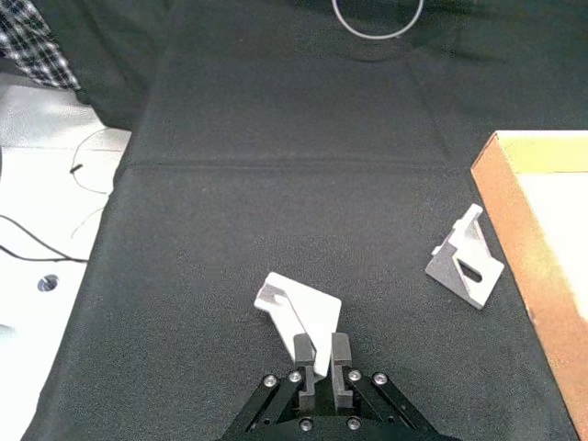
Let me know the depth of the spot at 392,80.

33.5cm

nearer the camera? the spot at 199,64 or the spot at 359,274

the spot at 359,274

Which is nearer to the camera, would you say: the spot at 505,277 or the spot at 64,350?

the spot at 64,350

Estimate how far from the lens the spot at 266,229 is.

24.0cm

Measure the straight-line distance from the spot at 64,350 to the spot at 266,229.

13.3cm

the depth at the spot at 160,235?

23.4cm

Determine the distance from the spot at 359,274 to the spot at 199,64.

24.1cm

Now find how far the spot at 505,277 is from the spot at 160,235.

22.4cm

